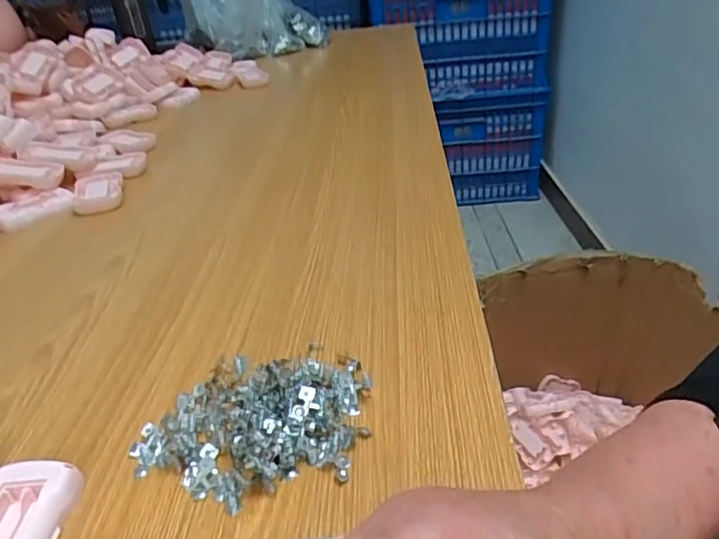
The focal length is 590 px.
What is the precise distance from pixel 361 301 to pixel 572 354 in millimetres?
839

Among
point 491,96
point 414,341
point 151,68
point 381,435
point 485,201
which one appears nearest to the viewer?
point 381,435

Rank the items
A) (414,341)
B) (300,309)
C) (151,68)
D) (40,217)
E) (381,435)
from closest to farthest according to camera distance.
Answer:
(381,435) < (414,341) < (300,309) < (40,217) < (151,68)

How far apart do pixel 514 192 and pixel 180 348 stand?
6.415ft

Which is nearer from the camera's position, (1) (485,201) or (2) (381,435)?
(2) (381,435)

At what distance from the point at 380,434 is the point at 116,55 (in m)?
1.084

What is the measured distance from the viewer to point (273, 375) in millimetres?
377

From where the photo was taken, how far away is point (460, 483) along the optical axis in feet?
1.063

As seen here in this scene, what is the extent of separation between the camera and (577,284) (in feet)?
3.585

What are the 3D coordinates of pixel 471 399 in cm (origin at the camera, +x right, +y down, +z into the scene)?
(7.2, 8.4, 37.7)

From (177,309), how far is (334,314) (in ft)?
0.433

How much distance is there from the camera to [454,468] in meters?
0.331

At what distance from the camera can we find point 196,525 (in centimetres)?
31.6

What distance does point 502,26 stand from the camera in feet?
5.644

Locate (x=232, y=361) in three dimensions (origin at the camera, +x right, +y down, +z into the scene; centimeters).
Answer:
(-9.1, 6.6, 42.6)

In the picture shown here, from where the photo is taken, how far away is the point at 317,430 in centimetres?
35.5

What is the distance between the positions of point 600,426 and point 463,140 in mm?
1223

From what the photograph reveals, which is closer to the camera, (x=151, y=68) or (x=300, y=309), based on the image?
(x=300, y=309)

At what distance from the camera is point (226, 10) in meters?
1.357

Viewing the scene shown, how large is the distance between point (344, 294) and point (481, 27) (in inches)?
57.31

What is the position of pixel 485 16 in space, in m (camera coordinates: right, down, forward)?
(0.362, -0.727, 1.677)

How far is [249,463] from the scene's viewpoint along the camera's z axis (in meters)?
0.332
